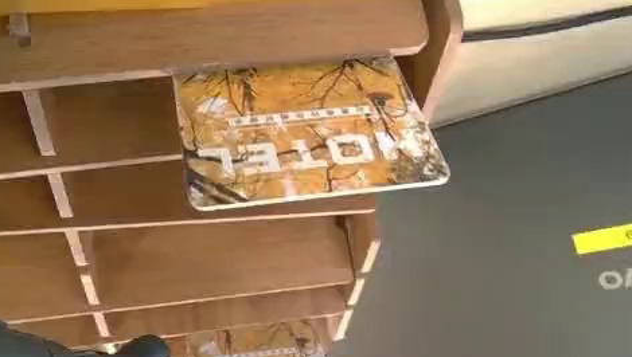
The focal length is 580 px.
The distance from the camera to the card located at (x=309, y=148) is 4.8in.
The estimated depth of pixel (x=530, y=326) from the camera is 12.1in.
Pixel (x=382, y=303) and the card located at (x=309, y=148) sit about 9.4in from each other.
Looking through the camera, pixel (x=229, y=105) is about 5.1in away.
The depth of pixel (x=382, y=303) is 13.5in.
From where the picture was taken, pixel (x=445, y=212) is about 14.2in away.
